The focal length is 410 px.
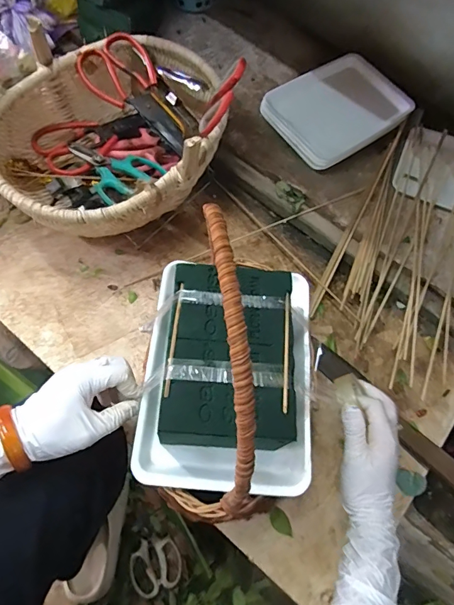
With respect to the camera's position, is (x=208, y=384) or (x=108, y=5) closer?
(x=208, y=384)

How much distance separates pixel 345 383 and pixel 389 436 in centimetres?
6.9

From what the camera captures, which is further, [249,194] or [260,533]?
[249,194]

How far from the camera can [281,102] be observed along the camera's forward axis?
686 millimetres

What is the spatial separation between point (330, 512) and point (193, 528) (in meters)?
0.434

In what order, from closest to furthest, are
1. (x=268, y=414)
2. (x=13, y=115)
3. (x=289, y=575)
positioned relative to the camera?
(x=268, y=414)
(x=289, y=575)
(x=13, y=115)

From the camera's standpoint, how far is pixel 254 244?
0.657 metres

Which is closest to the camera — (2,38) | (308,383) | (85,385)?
(85,385)

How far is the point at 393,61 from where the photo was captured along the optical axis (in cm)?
78.6

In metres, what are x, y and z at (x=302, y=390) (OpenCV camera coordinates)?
(0.075, 0.087, 0.407)

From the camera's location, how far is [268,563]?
0.472m

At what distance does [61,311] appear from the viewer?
0.577 meters

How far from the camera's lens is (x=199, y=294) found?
36.6 cm

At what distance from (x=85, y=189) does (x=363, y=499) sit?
1.786ft

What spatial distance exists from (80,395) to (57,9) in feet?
2.462

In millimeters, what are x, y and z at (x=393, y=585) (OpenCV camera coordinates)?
(148, 252, 363)

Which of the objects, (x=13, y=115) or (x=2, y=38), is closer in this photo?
(x=13, y=115)

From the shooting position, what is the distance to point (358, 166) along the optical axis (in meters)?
0.715

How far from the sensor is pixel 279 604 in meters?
0.683

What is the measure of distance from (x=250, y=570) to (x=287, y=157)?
2.366 ft

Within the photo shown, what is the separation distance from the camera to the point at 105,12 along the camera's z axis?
690 mm

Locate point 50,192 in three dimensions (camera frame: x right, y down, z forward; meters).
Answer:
(-0.266, -0.165, 0.615)

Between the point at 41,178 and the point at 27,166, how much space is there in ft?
0.088
